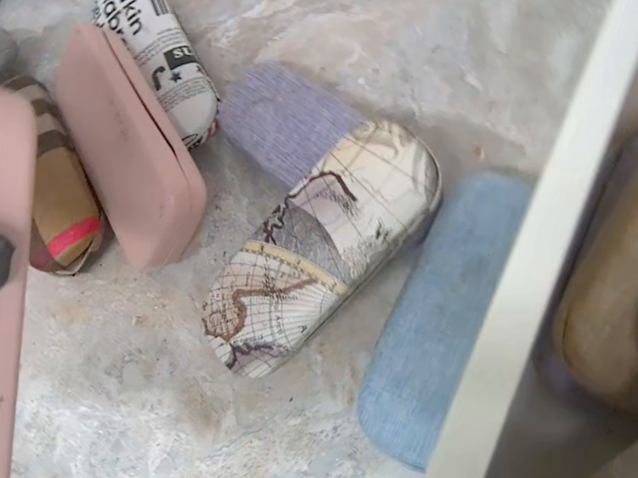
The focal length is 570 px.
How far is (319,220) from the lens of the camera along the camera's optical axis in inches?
12.28

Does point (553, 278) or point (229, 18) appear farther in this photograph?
point (229, 18)

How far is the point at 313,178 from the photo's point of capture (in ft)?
1.041

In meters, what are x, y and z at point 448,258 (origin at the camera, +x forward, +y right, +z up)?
(0.319, 0.068, -0.010)

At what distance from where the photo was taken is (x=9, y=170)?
211 millimetres

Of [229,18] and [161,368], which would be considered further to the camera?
[229,18]

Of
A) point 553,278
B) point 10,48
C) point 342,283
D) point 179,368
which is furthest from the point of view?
point 10,48

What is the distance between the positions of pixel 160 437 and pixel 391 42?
0.295m

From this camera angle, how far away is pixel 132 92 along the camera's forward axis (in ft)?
1.179

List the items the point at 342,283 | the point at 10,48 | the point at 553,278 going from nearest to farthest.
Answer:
the point at 553,278, the point at 342,283, the point at 10,48

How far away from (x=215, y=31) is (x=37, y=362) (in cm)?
26.4

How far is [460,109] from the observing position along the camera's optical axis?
392 mm

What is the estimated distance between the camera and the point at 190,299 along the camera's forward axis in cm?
36.6

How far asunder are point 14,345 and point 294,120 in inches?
8.35

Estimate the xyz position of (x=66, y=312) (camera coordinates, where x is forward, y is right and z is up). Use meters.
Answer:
(0.375, -0.173, -0.047)

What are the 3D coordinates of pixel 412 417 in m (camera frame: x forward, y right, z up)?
(0.295, 0.045, -0.083)

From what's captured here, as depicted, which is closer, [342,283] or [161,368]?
[342,283]

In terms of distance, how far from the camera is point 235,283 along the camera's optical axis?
326 mm

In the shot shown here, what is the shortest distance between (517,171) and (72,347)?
0.305 metres

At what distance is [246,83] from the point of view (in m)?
0.381

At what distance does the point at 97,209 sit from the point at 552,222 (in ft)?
0.960

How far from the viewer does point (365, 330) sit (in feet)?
1.137

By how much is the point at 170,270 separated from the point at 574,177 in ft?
0.879
